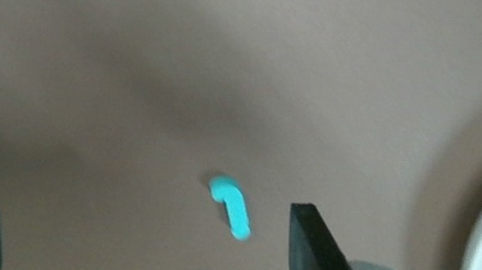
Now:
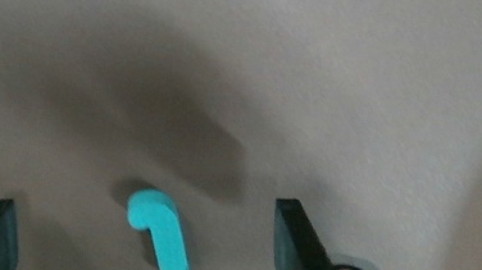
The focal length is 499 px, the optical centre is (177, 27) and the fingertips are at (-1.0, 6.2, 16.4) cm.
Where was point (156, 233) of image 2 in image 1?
[228, 204]
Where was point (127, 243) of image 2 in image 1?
[210, 209]
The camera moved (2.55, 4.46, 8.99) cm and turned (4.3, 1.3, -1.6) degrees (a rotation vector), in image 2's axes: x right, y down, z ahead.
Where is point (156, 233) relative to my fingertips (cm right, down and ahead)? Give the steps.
In image 1: (228, 204)
Lens distortion: small
Without the rotation = (228, 204) rotated by (-4.3, -1.3, 1.6) degrees = (212, 248)
Parallax in x = 212 − 156 = 56 px
Pixels from centre = 212 − 177 = 35 px
Depth = (focal length × move right − pixels from centre × move ahead) / parallax = (499 × 2.55 − 35 × 8.99) / 56 = (1272.45 − 314.65) / 56 = 957.8 / 56 = 17.1 cm
Right of the camera = (x − centre x) × depth / focal length = (156 − 177) × 17.1 / 499 = -0.7 cm
Down from the camera = (y − centre y) × depth / focal length = (233 − 27) × 17.1 / 499 = 7.1 cm
Offset = (right, down, depth) − fingertips = (-0.7, 7.1, 17.1) − (-1.0, 6.2, 16.4) = (0.3, 0.9, 0.7) cm
Between the fingers? maybe
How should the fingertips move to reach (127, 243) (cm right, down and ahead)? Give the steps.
In image 1: (210, 209)
Lens distortion: small
Without the rotation = (210, 209) rotated by (-4.3, -1.3, 1.6) degrees = (194, 253)
Parallax in x = 194 − 127 = 67 px
Pixels from centre = 194 − 177 = 17 px
Depth = (focal length × move right − pixels from centre × move ahead) / parallax = (499 × 2.55 − 17 × 8.99) / 67 = (1272.45 − 152.83) / 67 = 1119.62 / 67 = 16.7 cm
Right of the camera = (x − centre x) × depth / focal length = (127 − 177) × 16.7 / 499 = -1.7 cm
Down from the camera = (y − centre y) × depth / focal length = (243 − 27) × 16.7 / 499 = 7.2 cm
Offset = (right, down, depth) − fingertips = (-1.7, 7.2, 16.7) − (-1.0, 6.2, 16.4) = (-0.7, 1.0, 0.3) cm
Between the fingers? maybe
